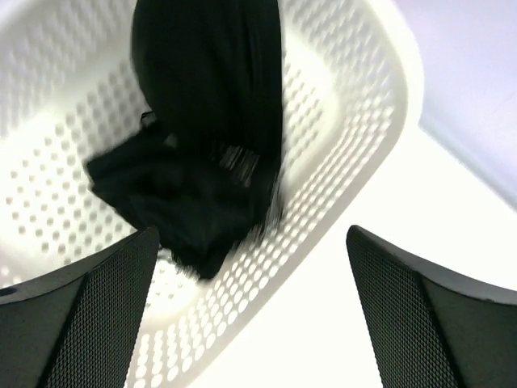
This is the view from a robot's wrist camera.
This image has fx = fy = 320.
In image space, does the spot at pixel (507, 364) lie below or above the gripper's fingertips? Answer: Below.
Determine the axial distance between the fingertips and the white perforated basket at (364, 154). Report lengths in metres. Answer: 0.112 metres.
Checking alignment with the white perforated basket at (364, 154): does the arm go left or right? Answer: Right.
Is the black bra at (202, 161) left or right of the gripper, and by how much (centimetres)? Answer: Left by 3.9 centimetres.
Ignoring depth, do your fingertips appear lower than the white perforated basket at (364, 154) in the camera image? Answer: Yes.
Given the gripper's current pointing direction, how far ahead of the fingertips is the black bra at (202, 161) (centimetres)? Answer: 9.4 centimetres.
